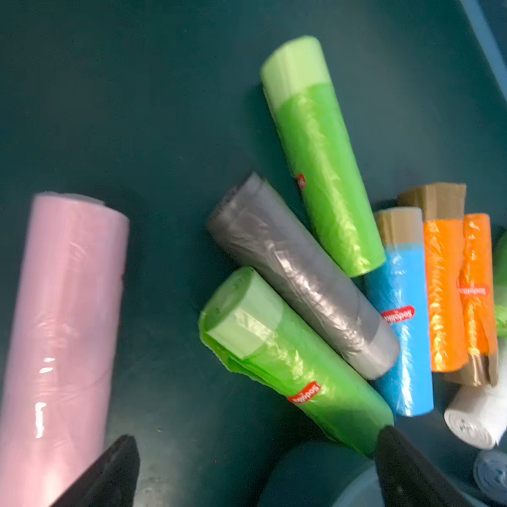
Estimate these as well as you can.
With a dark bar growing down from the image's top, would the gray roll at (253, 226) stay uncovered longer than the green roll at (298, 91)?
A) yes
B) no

A

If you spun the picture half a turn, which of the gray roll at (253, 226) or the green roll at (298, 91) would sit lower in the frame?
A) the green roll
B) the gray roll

A

